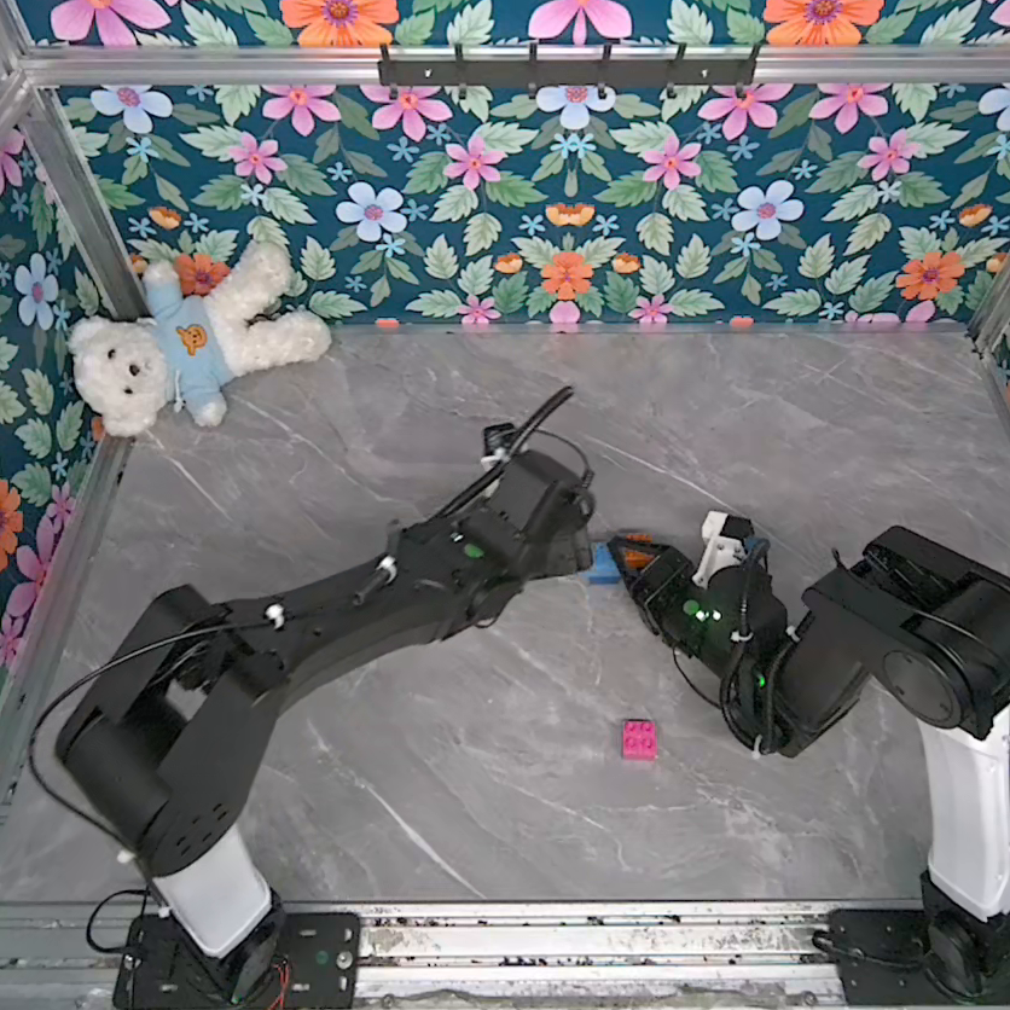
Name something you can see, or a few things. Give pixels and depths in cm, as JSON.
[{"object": "pink lego brick", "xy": [642, 738], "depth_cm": 85.8}, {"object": "black hook rail", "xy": [603, 73], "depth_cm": 93.1}, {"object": "white teddy bear blue shirt", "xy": [180, 352], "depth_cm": 109.9}]
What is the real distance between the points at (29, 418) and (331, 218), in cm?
42.6
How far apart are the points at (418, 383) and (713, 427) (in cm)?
38.5
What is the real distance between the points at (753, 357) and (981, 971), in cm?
73.7
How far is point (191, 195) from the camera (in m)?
1.10
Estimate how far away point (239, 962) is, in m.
0.65
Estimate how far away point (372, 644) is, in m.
0.57
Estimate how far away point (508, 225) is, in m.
1.13
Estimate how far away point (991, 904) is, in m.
0.63
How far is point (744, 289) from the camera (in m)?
1.22
